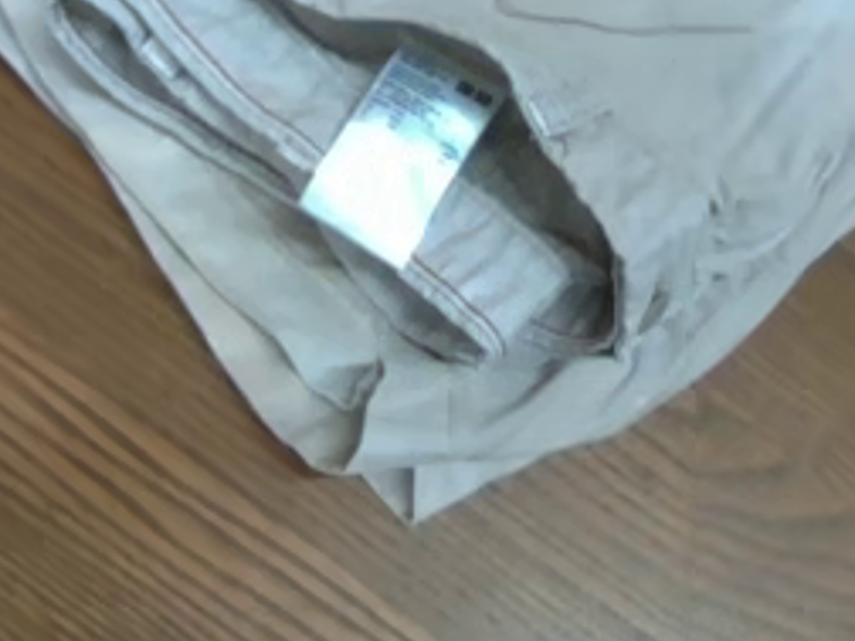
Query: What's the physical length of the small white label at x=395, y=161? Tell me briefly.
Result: Approximately 0.065 m.
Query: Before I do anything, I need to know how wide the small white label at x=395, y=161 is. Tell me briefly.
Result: Just about 0.035 m.
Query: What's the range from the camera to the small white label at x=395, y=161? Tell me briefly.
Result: Depth: 0.335 m.
